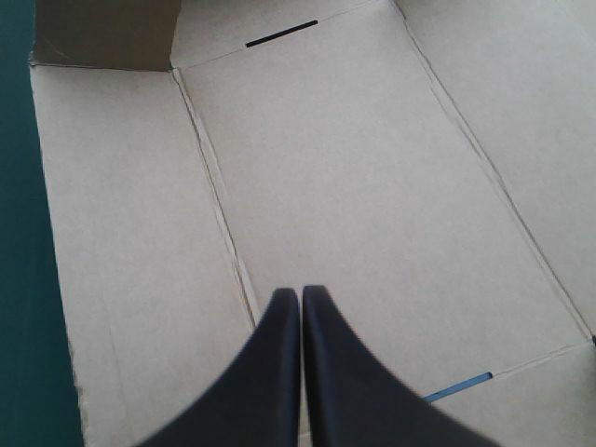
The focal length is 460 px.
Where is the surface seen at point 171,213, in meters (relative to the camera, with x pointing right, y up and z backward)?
(-0.081, -0.009, -0.304)

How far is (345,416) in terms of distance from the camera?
64 mm

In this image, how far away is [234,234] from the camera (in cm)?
29.5

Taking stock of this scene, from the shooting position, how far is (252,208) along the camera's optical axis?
0.988 ft

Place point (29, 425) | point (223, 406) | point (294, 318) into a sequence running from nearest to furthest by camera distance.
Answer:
point (223, 406) < point (294, 318) < point (29, 425)

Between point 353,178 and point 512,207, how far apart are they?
0.101m

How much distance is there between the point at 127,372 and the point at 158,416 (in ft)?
0.104

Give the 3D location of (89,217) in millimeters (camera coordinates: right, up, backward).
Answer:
(-135, -11, -307)

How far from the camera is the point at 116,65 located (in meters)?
0.349

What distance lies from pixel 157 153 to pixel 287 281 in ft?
0.424

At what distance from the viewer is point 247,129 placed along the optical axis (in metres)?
0.323

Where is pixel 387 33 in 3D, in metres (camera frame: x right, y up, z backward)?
(0.070, 0.126, -0.347)

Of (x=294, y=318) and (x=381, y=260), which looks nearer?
(x=294, y=318)

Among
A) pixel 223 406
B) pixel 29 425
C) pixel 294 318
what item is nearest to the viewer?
pixel 223 406

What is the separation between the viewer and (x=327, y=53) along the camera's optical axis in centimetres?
34.4

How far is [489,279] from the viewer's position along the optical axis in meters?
0.272

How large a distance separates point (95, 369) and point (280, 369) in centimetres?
23.2

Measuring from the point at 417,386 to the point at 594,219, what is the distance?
5.88 inches

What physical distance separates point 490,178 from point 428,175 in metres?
0.039

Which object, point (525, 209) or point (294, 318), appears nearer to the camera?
point (294, 318)

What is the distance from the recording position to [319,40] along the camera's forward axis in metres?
0.349

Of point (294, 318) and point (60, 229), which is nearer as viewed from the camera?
point (294, 318)

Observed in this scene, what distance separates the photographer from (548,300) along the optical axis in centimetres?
26.5
